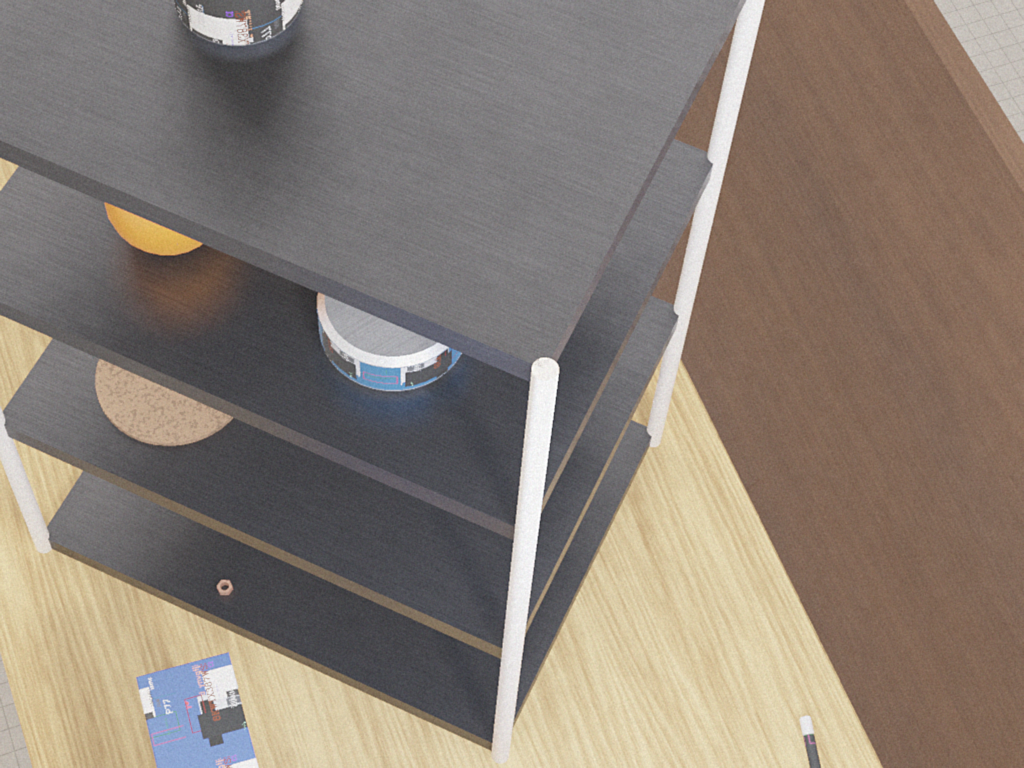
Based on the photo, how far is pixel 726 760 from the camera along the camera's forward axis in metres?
1.384

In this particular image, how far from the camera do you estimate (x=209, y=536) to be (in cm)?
143.4

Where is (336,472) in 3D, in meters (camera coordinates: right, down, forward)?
(-0.114, 0.058, 1.267)

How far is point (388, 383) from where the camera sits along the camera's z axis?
108.4 cm

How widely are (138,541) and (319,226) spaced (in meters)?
0.559

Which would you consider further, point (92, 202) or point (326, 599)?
point (326, 599)

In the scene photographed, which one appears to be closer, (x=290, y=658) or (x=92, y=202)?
(x=92, y=202)

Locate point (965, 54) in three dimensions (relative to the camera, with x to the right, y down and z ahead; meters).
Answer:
(0.315, -0.229, 1.349)

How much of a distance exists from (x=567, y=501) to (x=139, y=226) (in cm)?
34.3

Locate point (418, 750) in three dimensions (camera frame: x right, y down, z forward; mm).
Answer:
(-66, 260, 1377)

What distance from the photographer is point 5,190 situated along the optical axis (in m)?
1.152

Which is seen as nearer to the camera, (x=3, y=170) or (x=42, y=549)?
(x=42, y=549)

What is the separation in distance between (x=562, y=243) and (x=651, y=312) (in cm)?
40.7

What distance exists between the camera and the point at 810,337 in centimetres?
173.3

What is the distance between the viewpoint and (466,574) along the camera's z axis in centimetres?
123.5

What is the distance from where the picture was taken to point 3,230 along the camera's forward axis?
44.79 inches

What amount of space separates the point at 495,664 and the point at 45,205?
0.473m

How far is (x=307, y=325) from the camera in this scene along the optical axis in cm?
111.5

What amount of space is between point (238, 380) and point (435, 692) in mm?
375

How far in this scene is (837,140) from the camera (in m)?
1.550

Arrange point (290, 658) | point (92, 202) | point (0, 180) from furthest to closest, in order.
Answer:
1. point (0, 180)
2. point (290, 658)
3. point (92, 202)

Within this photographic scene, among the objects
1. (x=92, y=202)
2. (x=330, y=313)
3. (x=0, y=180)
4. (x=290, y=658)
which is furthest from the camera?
(x=0, y=180)

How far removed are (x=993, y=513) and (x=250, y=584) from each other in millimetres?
564
